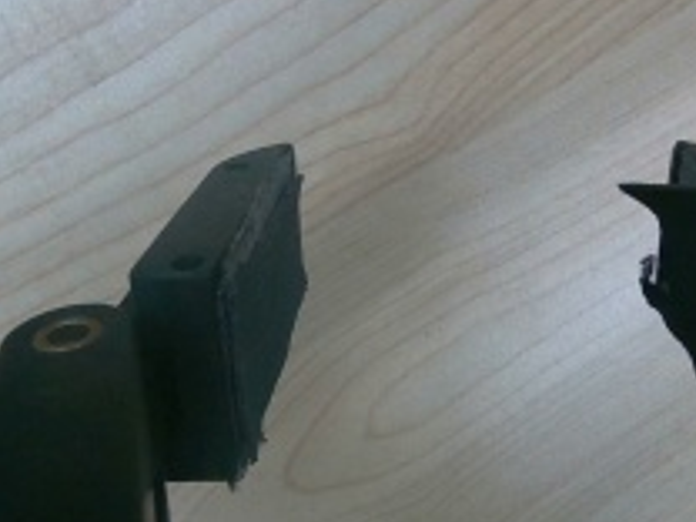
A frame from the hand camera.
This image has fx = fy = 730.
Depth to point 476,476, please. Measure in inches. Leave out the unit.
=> 6.8
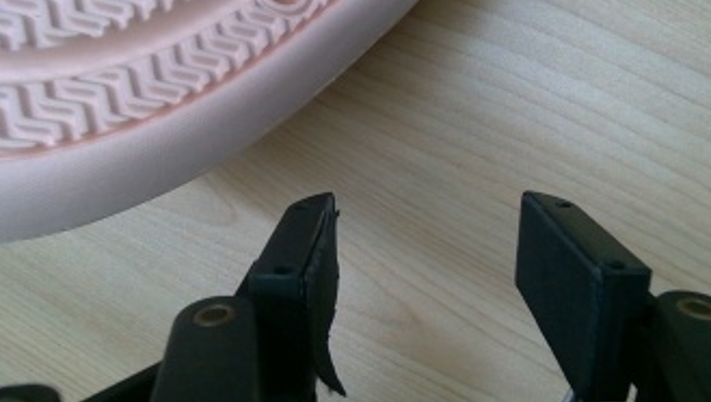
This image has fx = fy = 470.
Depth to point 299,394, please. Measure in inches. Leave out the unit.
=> 3.0
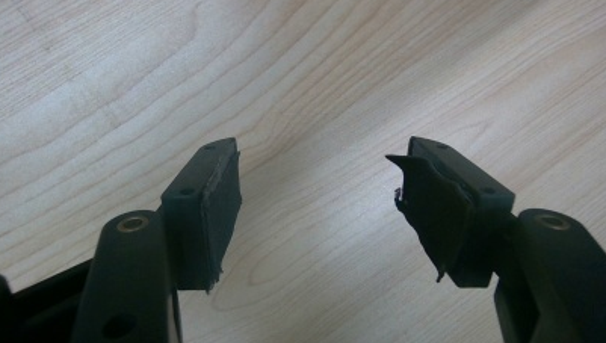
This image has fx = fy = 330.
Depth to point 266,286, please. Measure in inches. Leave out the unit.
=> 6.6
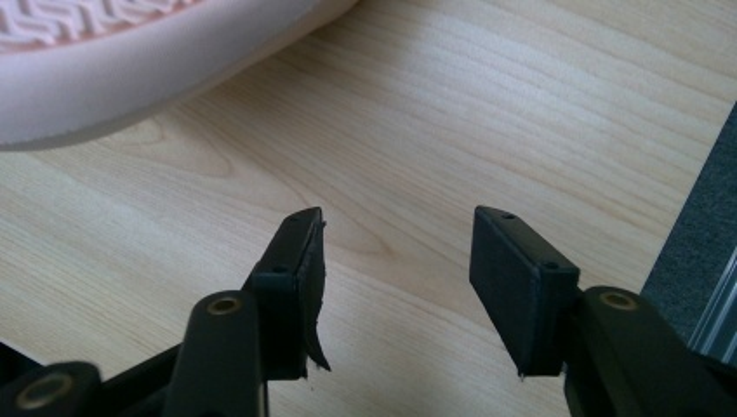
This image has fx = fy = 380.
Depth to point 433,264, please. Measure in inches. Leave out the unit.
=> 6.5
